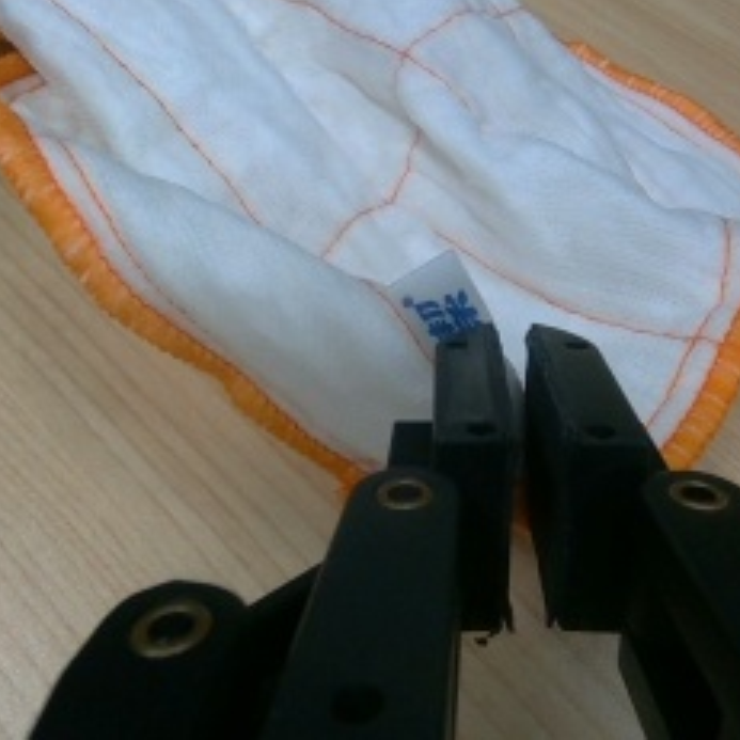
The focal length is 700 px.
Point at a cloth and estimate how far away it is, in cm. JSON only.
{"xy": [273, 132], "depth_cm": 17.2}
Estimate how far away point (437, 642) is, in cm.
5.3
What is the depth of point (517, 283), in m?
0.16
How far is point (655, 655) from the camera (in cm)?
7.2
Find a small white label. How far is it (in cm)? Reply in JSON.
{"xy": [434, 296], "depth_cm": 11.9}
